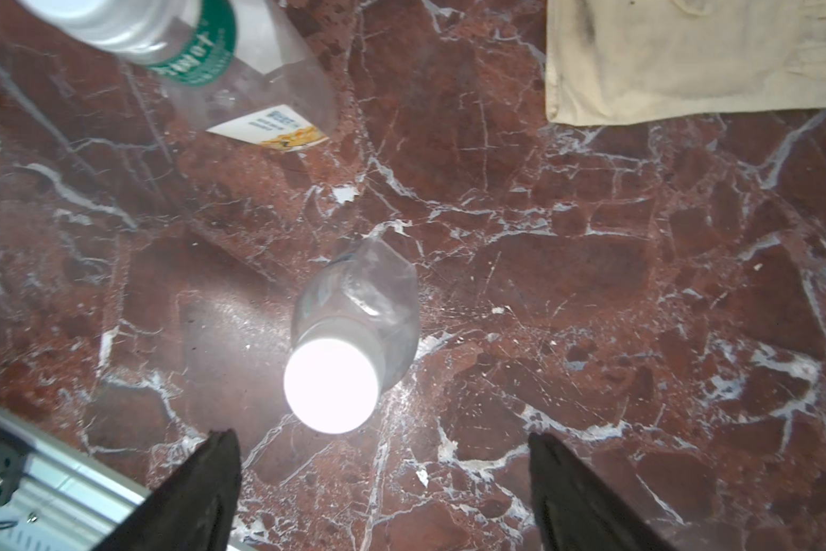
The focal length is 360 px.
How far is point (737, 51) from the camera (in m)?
0.252
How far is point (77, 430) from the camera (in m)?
0.360
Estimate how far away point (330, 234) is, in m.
0.306
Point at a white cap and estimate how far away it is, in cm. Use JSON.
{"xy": [336, 367], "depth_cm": 14.0}
